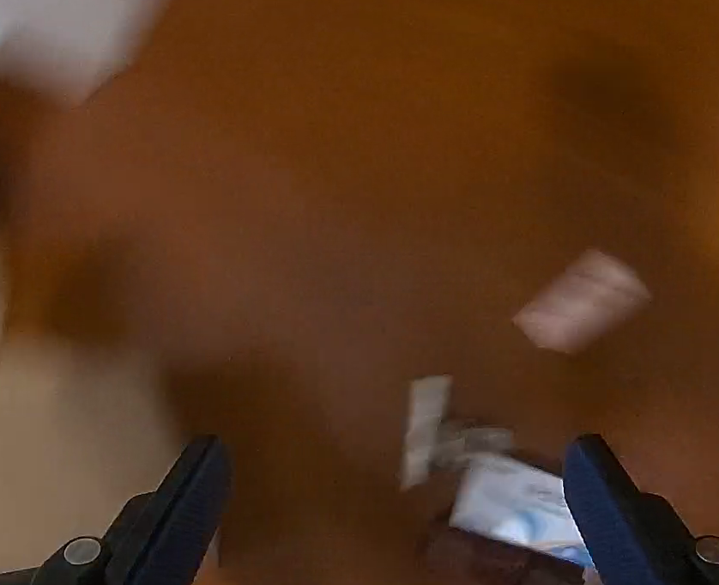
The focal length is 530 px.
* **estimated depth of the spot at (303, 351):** 40.7 centimetres.
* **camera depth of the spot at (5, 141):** 68.4 centimetres.
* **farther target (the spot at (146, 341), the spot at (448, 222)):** The spot at (146, 341).
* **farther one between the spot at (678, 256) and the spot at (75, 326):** The spot at (75, 326).
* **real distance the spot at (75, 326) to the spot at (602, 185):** 54.0 centimetres.
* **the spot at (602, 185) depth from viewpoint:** 32.3 centimetres.
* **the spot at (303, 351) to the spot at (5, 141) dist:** 65.7 centimetres.
